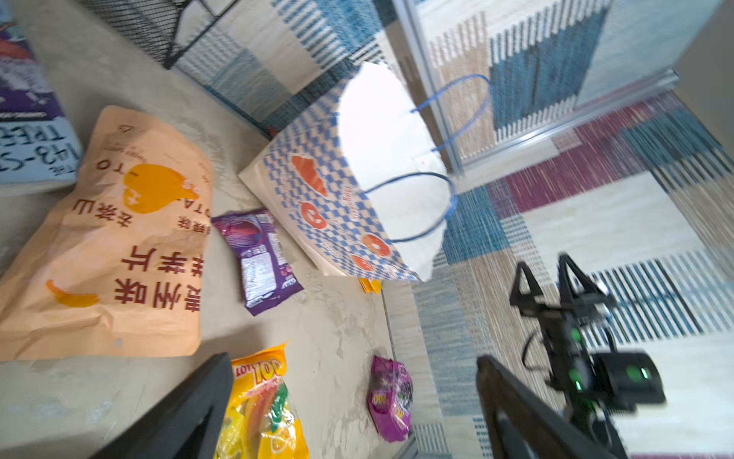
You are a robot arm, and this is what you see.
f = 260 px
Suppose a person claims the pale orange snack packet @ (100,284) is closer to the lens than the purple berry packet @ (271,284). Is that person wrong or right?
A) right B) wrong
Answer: A)
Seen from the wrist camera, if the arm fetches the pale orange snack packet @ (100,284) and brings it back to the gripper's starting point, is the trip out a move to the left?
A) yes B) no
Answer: A)
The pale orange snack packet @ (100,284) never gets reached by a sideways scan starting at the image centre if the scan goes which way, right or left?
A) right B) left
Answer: A)
